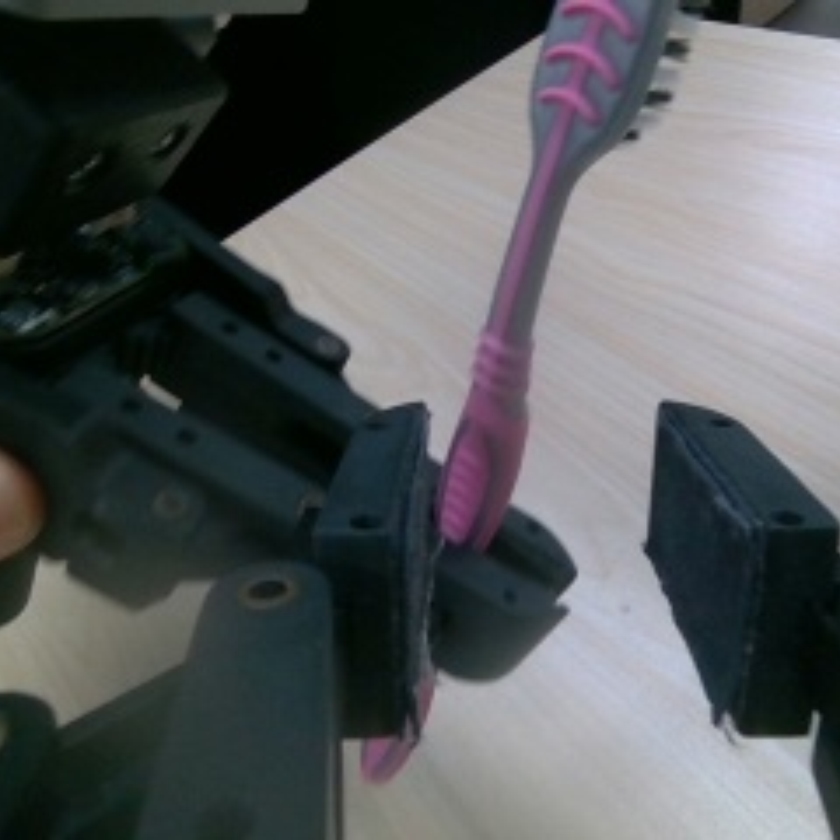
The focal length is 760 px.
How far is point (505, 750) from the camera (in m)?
0.24
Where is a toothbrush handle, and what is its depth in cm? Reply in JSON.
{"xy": [484, 463], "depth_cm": 12.3}
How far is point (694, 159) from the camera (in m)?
0.42
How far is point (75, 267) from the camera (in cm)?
13.3
